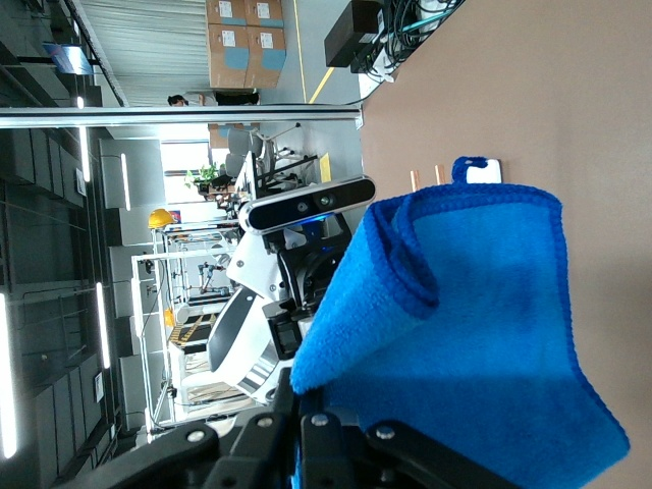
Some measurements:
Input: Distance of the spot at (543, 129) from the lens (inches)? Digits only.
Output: 23.8
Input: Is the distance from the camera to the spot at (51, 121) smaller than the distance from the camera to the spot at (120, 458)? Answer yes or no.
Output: no
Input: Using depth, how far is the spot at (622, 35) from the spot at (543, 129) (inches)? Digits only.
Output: 5.9
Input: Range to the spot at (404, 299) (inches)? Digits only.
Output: 5.1
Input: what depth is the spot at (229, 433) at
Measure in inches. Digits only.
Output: 4.7
